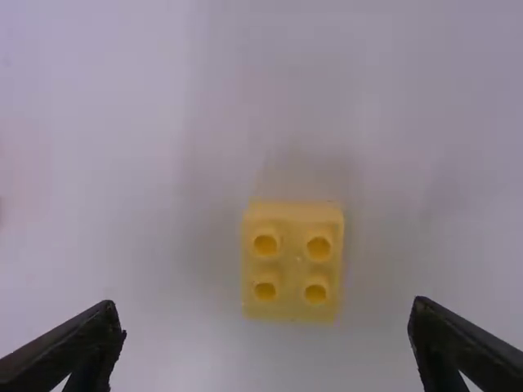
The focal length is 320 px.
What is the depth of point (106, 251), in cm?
13.0
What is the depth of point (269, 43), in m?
0.103
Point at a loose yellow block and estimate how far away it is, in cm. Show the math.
Pixel: (292, 262)
Edge pixels: (241, 259), (341, 263)
Apparent size = sqrt((341 - 241)^2 + (263 - 259)^2) = 100 px
Actual size: about 3.1 cm
Depth = focal length * actual size / apparent size = 320 * 3.1 / 100 = 9.9 cm
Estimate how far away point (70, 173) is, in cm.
12.2
